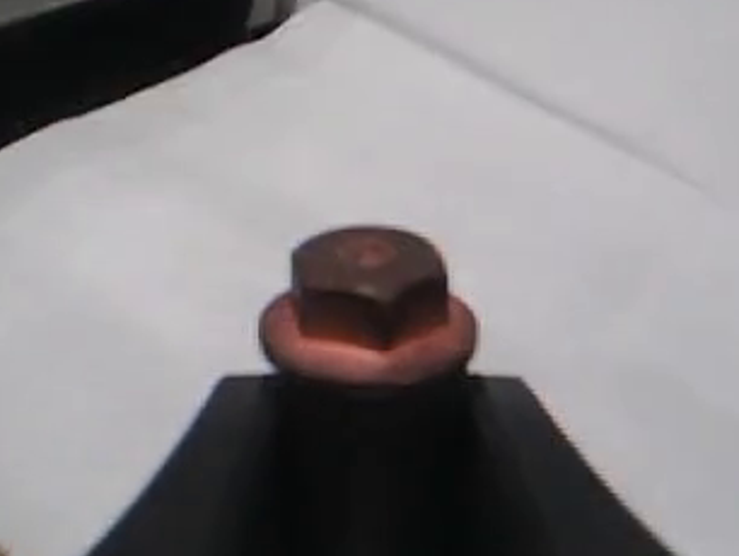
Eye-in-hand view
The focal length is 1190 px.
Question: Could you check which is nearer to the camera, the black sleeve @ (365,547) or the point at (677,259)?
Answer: the black sleeve @ (365,547)

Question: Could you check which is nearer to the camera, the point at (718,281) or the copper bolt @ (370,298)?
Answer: the copper bolt @ (370,298)

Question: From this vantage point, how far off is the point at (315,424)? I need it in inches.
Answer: 4.1 in

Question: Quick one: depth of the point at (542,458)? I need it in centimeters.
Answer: 9.9 cm

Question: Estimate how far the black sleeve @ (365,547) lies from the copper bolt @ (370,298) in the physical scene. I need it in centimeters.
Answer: 2.3 cm

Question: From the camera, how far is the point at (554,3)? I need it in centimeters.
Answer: 76.9 cm

